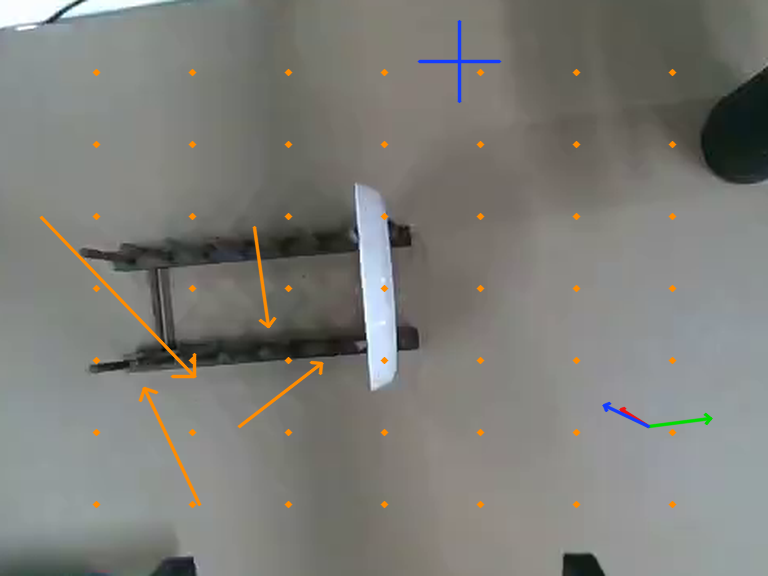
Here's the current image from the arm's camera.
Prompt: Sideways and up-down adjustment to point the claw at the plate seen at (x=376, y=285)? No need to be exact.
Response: Jog 3 centimetres left and 6 centimetres up.

